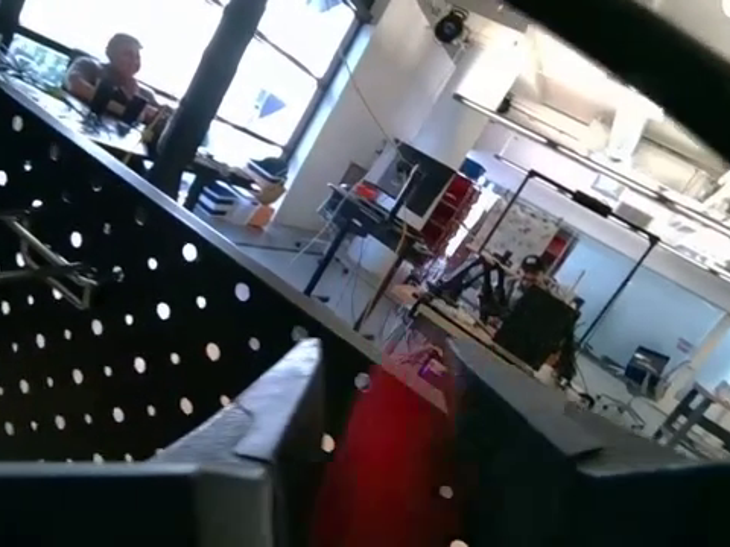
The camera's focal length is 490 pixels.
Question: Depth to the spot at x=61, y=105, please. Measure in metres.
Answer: Estimated at 2.07m.

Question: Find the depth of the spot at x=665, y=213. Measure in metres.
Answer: Around 4.60m.

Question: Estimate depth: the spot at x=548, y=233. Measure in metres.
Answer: I'd estimate 4.39m.

